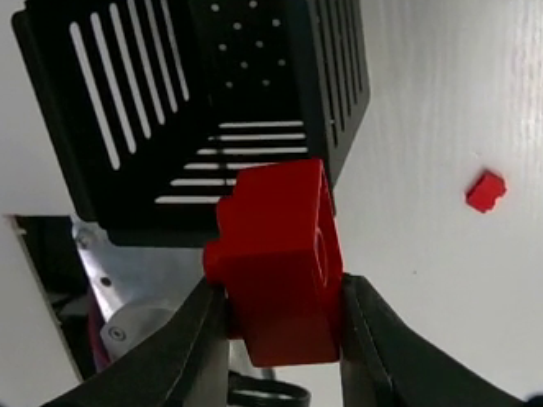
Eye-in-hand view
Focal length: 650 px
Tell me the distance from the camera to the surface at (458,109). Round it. 27 centimeters, roughly.
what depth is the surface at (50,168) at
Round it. It's about 34 centimeters away.
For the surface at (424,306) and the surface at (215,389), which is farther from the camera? The surface at (424,306), by depth.
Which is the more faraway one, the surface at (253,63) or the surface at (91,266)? The surface at (91,266), by depth.
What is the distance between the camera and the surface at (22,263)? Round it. Its depth is about 38 centimeters.
